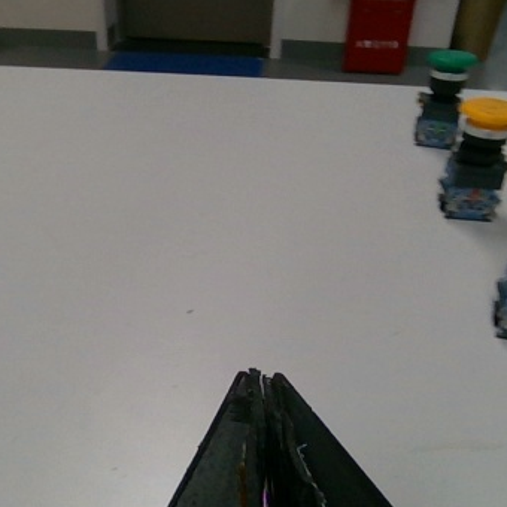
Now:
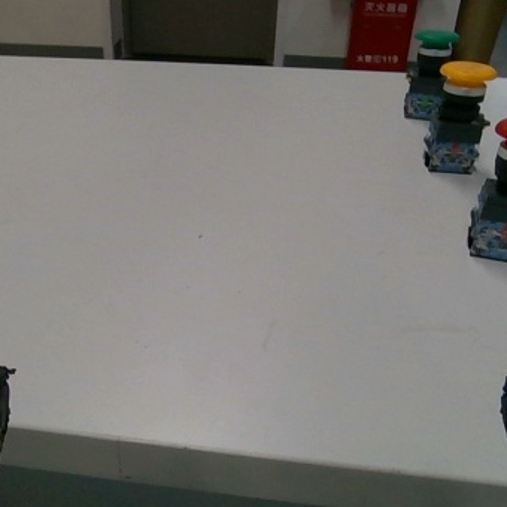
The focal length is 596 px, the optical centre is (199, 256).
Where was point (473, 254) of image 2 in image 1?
[499, 335]
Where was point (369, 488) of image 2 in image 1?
out of view
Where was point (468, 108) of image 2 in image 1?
[491, 151]
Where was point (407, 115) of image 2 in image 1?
[418, 142]
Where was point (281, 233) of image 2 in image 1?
[281, 304]
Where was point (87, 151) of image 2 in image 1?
[66, 190]
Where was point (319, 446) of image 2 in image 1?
out of view
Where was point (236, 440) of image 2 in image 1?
out of view
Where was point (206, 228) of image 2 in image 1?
[196, 298]
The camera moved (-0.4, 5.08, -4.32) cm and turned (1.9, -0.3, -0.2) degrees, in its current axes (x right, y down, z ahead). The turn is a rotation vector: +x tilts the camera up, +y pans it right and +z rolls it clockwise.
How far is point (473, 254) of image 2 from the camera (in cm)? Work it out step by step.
In image 1: (499, 335)
Lens distortion: small
Corrected for the turn = (499, 335) rotated by (-1.9, 0.3, 0.2) degrees = (504, 357)
Shift in y = 357 - 254 = 103 px
Pixels from centre = 357 - 256 = 101 px
Depth = (focal length * move down - pixels from centre * move ahead) / shift = (596 * 5.08 - 101 * (-4.32)) / 103 = (3027.68 - (-436.32)) / 103 = 3464 / 103 = 33.6 cm
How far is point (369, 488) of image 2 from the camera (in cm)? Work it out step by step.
In image 1: out of view, so can't triangulate
Depth: about 21.6 cm
